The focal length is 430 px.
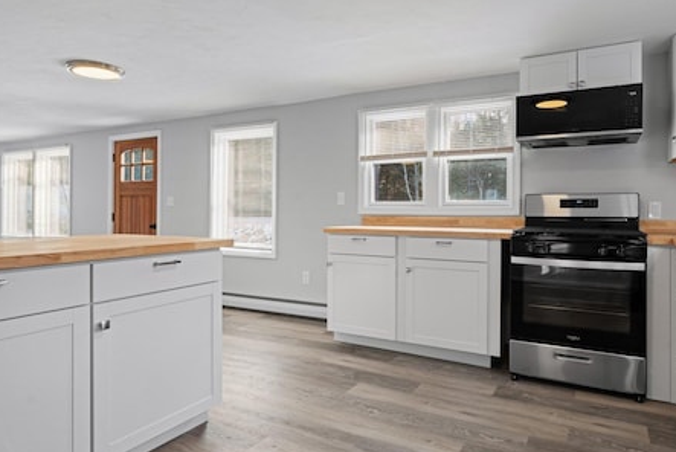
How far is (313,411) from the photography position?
2388 millimetres

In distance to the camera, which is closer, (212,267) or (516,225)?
(212,267)

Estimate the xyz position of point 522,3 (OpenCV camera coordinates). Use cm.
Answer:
(99, -119, 218)

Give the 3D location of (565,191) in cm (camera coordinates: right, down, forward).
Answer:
(171, -26, 305)

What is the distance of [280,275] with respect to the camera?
4.69 meters

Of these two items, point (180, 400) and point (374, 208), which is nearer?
point (180, 400)

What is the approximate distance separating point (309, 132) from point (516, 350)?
9.38 ft

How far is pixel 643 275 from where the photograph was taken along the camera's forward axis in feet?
7.41

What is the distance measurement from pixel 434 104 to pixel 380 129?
584 mm

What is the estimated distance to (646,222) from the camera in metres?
2.77

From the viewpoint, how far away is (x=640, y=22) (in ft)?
7.45

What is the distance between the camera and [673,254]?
87.1 inches

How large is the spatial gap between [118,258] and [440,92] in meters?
2.83

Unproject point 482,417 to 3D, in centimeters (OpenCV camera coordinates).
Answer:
(77, 100, 222)

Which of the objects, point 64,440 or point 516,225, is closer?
point 64,440

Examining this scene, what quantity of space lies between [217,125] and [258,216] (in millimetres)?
1149

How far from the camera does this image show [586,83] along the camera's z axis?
105 inches

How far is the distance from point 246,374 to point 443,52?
8.37ft

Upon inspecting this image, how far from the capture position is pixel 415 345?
3246mm

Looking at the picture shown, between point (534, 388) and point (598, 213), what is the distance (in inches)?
51.4

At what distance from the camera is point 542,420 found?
2150 millimetres

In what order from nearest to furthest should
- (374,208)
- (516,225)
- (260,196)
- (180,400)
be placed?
(180,400)
(516,225)
(374,208)
(260,196)

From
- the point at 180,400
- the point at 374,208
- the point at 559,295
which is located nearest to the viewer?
the point at 180,400
